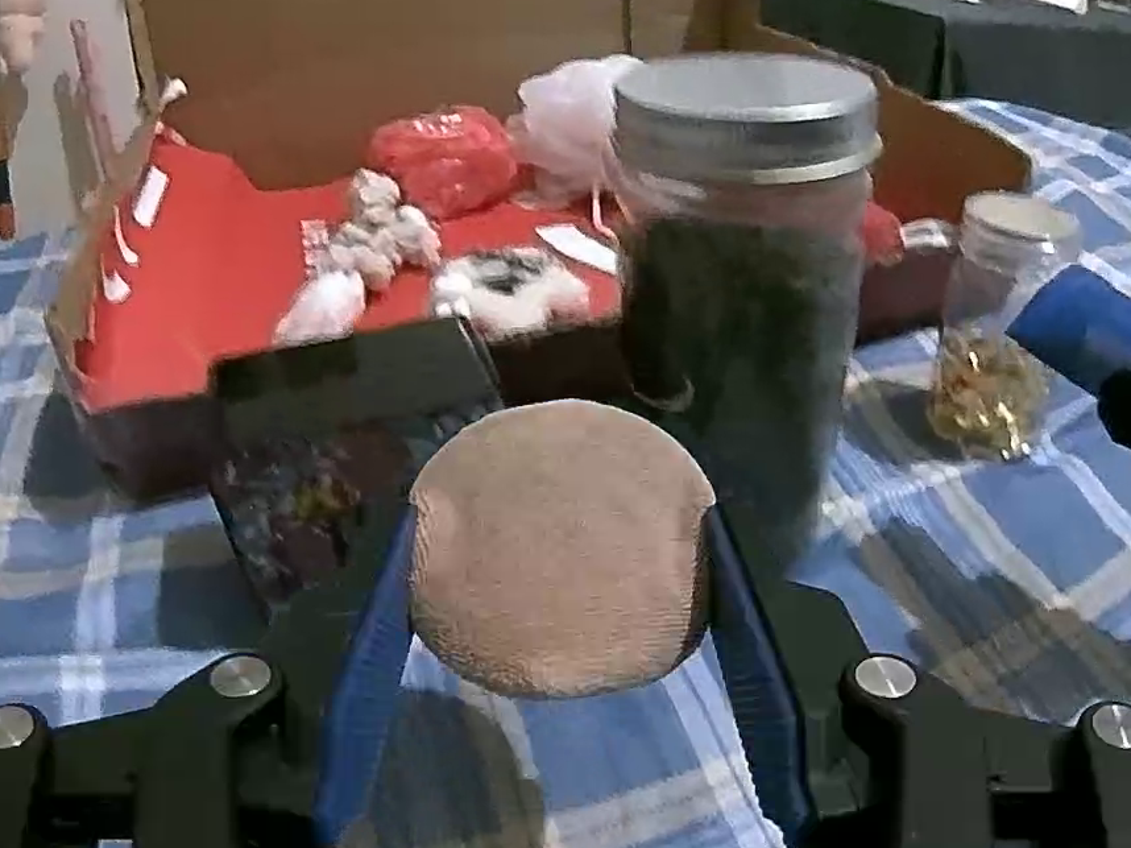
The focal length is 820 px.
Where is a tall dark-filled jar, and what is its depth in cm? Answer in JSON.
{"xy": [744, 158], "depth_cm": 14.6}
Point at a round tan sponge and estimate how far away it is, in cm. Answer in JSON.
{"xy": [560, 521], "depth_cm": 11.4}
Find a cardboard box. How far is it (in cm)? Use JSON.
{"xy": [297, 52], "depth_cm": 42.3}
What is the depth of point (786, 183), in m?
0.147
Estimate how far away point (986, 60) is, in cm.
85.5
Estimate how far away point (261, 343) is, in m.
0.301
